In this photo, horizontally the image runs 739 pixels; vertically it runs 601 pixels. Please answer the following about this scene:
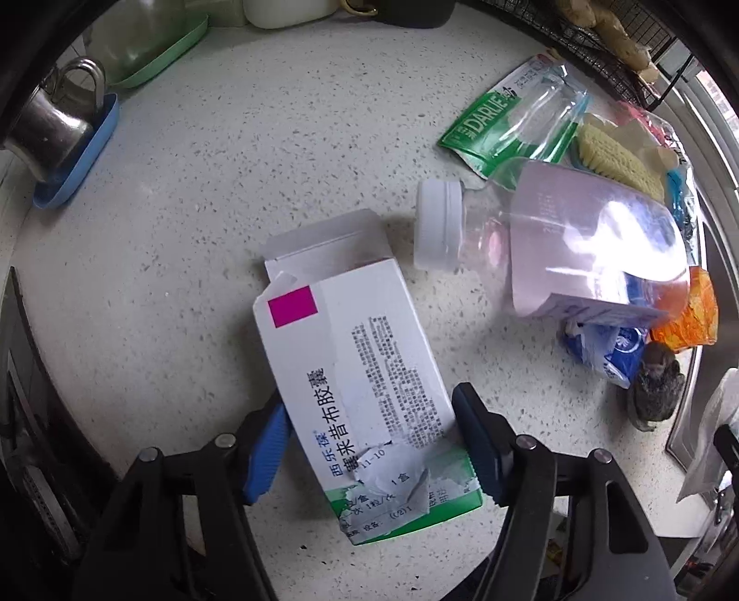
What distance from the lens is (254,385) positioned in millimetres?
118

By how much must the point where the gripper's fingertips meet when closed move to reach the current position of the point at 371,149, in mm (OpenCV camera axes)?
(-1, -120, 3)

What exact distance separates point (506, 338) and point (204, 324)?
0.145 meters

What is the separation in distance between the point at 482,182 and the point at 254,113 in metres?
0.142

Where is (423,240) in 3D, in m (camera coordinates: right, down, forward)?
(0.017, -0.025, 0.097)

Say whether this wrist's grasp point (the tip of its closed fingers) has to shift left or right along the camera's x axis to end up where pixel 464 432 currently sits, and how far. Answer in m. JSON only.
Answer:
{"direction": "right", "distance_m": 0.033}

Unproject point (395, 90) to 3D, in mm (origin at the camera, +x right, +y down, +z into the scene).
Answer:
(13, -138, 139)

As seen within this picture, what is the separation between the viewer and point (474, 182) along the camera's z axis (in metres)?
0.135

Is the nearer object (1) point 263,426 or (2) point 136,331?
(1) point 263,426

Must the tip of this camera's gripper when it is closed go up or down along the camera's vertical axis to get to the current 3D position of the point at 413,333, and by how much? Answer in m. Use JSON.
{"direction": "up", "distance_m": 0.027}

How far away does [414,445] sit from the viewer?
92 millimetres

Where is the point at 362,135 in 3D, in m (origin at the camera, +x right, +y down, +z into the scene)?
(-0.007, -0.096, 0.134)

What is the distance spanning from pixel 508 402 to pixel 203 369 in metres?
0.148

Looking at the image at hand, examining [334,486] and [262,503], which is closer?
[334,486]

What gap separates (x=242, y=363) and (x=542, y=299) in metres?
0.126

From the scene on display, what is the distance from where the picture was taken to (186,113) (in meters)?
0.131

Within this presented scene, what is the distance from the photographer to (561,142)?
13.4 centimetres

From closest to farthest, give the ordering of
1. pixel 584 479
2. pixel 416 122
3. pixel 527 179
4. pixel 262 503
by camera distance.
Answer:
1. pixel 584 479
2. pixel 527 179
3. pixel 262 503
4. pixel 416 122

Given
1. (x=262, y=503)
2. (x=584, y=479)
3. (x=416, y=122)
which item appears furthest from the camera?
(x=416, y=122)

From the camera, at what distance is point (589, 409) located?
12.4 centimetres

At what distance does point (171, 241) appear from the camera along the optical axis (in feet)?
0.400

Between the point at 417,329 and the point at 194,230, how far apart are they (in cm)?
12.3

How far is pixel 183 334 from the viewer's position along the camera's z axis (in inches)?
4.64

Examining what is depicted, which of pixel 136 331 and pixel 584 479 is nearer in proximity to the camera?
pixel 584 479

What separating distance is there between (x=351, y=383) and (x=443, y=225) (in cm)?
6.3

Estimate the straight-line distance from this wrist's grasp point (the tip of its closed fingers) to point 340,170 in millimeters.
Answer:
107

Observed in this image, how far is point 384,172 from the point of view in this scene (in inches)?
5.20
